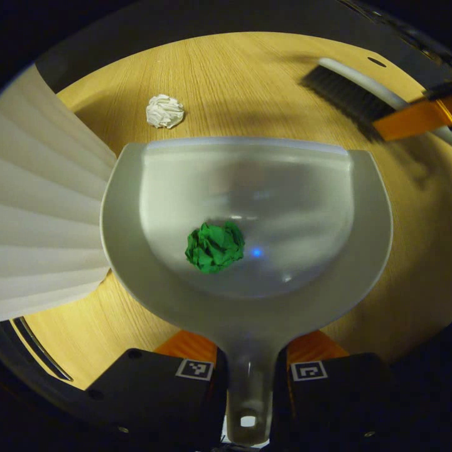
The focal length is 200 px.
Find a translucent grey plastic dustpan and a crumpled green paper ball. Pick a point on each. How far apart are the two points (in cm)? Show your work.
Translucent grey plastic dustpan: at (249, 207), depth ≈ 15.8 cm
Crumpled green paper ball: at (215, 246), depth ≈ 14.0 cm
Offset across the image ≈ 4.2 cm
Depth offset = 15.8 - 14.0 = 1.8 cm
Distance = √(offset across the image² + depth offset²) = √(4.2² + 1.8²) = 4.6 cm
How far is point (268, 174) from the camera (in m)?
0.154
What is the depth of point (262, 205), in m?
0.158
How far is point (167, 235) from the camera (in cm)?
15.0
